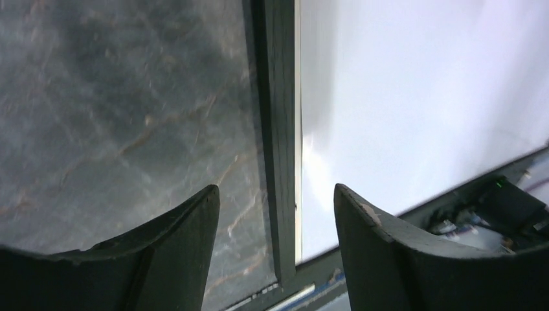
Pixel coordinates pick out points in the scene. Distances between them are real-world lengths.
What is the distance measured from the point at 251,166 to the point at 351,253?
0.091 meters

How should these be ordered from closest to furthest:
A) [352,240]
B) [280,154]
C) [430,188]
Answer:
[352,240]
[280,154]
[430,188]

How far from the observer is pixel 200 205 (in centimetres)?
11.1

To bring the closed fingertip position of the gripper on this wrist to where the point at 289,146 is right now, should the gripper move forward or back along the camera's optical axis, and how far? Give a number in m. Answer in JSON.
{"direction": "forward", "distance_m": 0.037}

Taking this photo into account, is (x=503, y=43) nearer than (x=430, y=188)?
Yes

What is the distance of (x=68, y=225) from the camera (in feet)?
0.484

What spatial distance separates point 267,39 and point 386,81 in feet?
0.331

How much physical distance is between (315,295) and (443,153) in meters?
0.222

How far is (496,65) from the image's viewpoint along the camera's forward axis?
0.247m

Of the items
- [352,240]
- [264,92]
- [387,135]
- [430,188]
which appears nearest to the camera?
[352,240]

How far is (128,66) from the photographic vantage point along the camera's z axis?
11.9 centimetres

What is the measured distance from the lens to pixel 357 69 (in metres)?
0.178

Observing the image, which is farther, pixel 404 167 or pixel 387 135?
pixel 404 167

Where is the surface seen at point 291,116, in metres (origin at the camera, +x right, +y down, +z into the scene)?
(0.008, -0.025, 0.172)

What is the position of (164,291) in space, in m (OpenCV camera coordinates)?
(-0.032, 0.037, 0.077)

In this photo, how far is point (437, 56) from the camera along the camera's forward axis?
0.205m

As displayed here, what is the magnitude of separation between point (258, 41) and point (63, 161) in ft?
0.354

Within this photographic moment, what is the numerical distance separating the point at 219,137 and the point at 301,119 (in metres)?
0.054

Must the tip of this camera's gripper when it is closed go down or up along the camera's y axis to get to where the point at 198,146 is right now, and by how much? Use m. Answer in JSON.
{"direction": "up", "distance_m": 0.024}

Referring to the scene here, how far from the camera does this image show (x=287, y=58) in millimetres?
148

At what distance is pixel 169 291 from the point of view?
0.263 ft

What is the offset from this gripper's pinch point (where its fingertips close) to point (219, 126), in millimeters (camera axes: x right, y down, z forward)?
(-31, -36, 6)

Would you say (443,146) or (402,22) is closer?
(402,22)

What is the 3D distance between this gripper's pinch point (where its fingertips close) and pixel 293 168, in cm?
5.5

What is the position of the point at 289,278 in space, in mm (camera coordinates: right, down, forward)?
(11, 128, 291)

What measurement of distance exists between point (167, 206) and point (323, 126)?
11.3 cm

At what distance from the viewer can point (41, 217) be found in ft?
0.454
